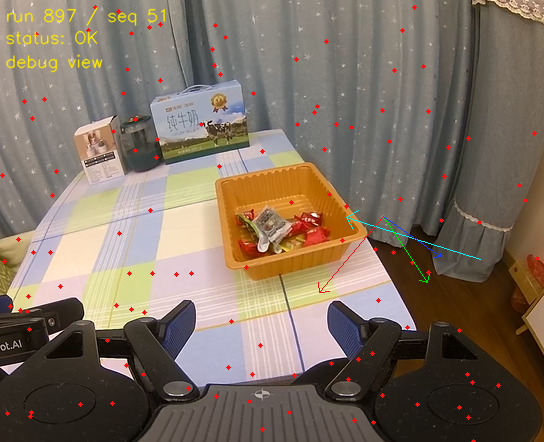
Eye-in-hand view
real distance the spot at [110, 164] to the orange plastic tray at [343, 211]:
729 millimeters.
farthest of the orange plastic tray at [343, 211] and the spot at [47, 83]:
The spot at [47, 83].
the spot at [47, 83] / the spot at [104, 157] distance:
460 millimeters.
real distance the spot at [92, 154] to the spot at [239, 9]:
692 millimeters.
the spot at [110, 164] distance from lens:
796 millimeters.
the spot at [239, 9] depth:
789 millimeters.
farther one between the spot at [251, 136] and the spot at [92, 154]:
The spot at [251, 136].
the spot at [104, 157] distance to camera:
777 millimeters.
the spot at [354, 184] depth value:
1393 millimeters.
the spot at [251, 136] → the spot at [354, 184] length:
655 millimeters.
